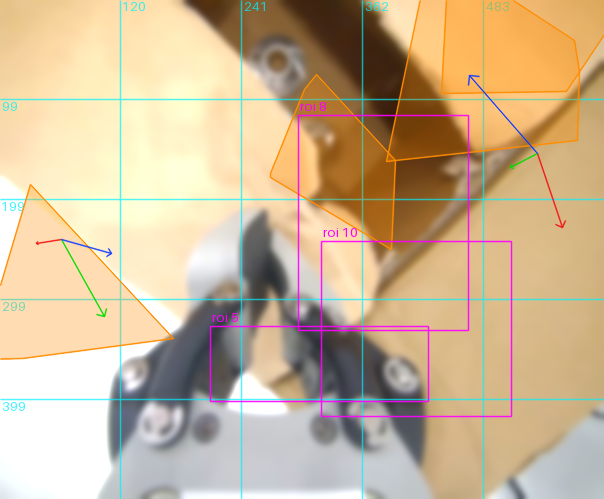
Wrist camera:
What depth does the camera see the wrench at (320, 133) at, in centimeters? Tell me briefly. It's 27.5 cm away.
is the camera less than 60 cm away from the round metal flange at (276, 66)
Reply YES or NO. YES
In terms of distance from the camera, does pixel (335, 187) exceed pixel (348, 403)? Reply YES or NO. YES
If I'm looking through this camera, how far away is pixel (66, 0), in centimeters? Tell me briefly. Close to 9.2 cm.
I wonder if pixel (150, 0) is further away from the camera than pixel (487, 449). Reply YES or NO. NO
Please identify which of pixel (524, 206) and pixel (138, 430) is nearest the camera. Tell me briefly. It's pixel (138, 430).
